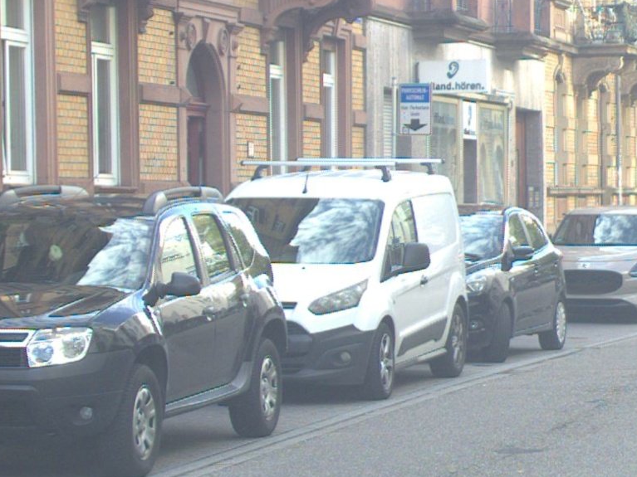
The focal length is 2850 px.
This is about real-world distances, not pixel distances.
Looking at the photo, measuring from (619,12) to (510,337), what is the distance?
3234 centimetres

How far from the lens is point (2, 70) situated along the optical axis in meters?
26.6

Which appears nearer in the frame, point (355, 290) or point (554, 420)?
point (554, 420)

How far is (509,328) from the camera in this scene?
26953 millimetres

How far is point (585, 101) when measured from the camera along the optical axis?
55.8m

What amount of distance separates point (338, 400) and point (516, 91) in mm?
26667

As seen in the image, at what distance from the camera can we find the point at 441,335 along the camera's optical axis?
76.3ft

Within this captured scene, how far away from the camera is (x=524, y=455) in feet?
57.1

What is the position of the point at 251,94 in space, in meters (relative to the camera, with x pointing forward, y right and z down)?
(34.42, -0.81, -1.72)

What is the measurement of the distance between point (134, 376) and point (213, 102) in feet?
54.7

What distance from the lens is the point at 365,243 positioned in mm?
24248

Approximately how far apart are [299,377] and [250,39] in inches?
600

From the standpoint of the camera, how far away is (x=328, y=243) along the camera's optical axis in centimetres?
2431

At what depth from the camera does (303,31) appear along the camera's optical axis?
36350 mm

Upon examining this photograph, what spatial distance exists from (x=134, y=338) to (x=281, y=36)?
64.6 ft

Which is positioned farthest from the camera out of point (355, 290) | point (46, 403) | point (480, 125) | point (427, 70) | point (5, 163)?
point (480, 125)

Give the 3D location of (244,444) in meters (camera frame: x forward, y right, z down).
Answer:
(18.85, -0.49, 1.35)

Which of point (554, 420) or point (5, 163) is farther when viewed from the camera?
point (5, 163)

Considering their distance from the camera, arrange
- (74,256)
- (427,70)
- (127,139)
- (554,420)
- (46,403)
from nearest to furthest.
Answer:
(46,403)
(74,256)
(554,420)
(127,139)
(427,70)

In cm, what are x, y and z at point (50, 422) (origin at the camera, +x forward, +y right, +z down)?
(1618, -151, 103)

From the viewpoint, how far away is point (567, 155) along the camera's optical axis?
53089mm

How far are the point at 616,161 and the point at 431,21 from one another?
1642 centimetres

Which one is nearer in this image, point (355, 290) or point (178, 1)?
point (355, 290)
